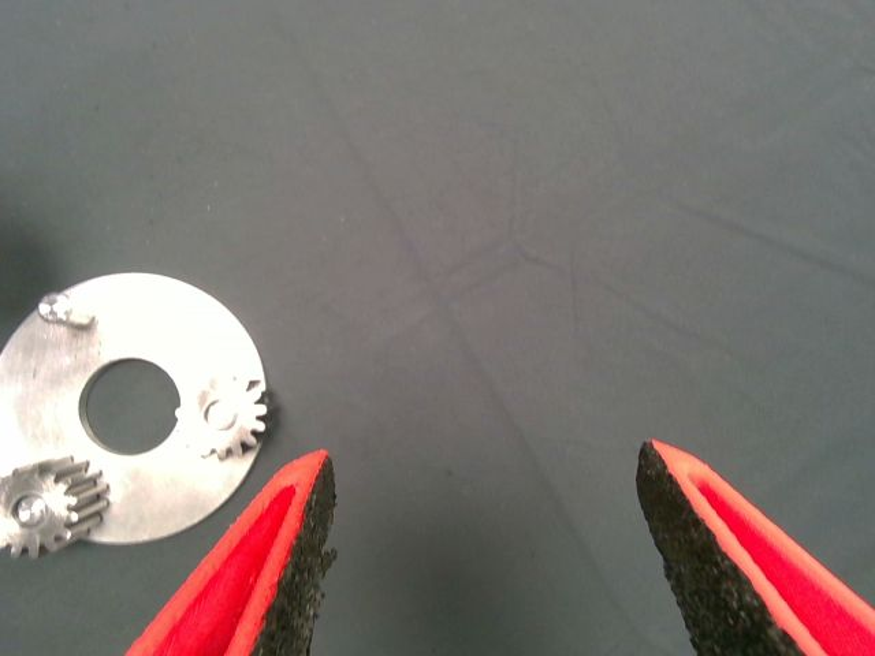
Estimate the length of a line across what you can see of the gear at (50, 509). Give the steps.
Actual size ≈ 4.0 cm
Opposite edges: (38, 464), (62, 548)
Size in the image = sqrt((62 - 38)^2 + (548 - 464)^2) = 87 px
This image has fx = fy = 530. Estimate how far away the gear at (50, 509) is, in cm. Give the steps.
Depth = focal length * actual size / size in the image = 530 * 4.0 / 87 = 24.4 cm
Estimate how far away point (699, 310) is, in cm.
31.5
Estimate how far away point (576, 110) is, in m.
0.317
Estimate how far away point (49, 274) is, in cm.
27.7
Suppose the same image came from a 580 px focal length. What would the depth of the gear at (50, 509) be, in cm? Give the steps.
Depth = focal length * actual size / size in the image = 580 * 4.0 / 87 = 26.7 cm
